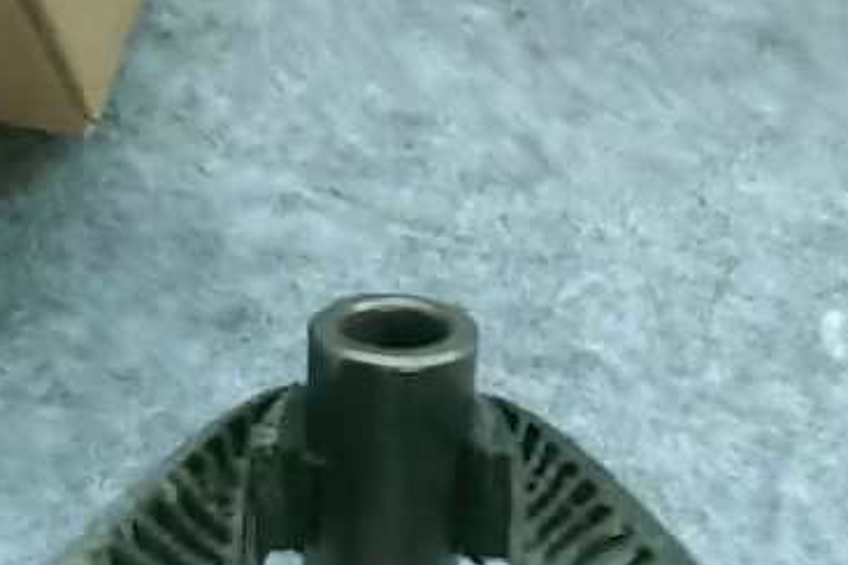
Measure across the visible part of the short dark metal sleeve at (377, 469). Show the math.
True size ≈ 1.6 cm
Opposite edges: (314, 467), (460, 472)
Apparent size = sqrt((460 - 314)^2 + (472 - 467)^2) = 146 px
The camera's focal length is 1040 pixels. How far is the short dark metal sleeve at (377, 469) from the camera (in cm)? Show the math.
Distance = focal length * true size / apparent size = 1040 * 1.6 / 146 = 11.4 cm
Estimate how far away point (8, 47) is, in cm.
16.9
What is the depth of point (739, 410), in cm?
19.1
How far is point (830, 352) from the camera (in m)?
0.196
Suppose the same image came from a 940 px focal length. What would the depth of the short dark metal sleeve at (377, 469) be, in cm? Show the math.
Distance = focal length * true size / apparent size = 940 * 1.6 / 146 = 10.3 cm
